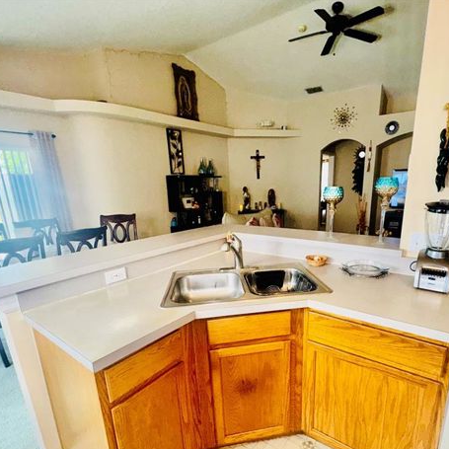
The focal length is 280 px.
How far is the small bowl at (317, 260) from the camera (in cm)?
190.4
